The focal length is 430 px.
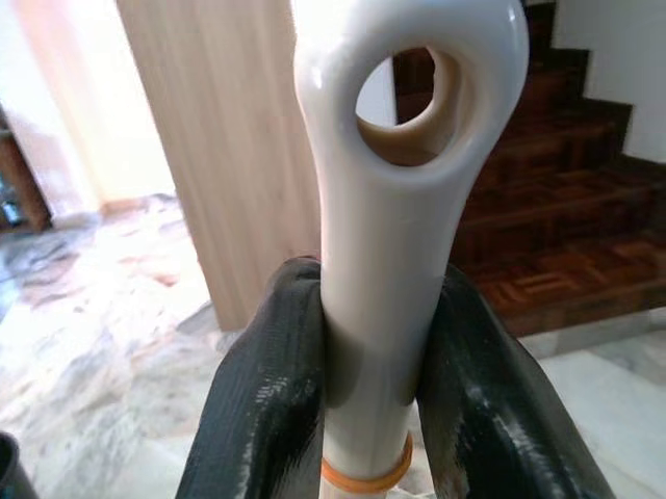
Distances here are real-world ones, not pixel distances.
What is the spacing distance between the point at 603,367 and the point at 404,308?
48.25 inches

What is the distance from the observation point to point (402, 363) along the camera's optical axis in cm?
7.6

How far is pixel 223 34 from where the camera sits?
3.570ft

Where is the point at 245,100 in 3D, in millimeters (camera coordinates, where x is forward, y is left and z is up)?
(1154, 248, 400)

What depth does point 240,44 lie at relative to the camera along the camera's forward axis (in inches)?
43.30

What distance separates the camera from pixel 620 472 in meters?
0.858

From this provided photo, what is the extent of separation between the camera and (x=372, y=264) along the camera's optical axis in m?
0.063

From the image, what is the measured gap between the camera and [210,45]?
1093mm

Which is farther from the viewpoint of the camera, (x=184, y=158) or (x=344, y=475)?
(x=184, y=158)

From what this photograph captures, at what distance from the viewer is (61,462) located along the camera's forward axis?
41.78 inches

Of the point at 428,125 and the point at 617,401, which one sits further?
the point at 617,401

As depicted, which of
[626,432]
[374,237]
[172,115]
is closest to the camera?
[374,237]

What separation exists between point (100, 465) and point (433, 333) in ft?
4.089

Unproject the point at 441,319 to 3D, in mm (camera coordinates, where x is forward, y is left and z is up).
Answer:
(74, -19, -13)

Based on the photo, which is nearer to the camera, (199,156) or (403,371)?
(403,371)

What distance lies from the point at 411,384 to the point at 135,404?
1337 mm

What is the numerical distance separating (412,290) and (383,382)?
0.85 inches

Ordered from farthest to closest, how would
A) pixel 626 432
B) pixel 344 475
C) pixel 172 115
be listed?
1. pixel 172 115
2. pixel 626 432
3. pixel 344 475

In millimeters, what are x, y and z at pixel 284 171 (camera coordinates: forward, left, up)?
(1250, 152, 224)

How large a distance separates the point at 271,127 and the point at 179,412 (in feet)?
2.721

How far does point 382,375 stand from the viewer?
7.6 cm

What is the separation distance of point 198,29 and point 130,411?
3.448ft

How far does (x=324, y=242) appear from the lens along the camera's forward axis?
2.66 inches
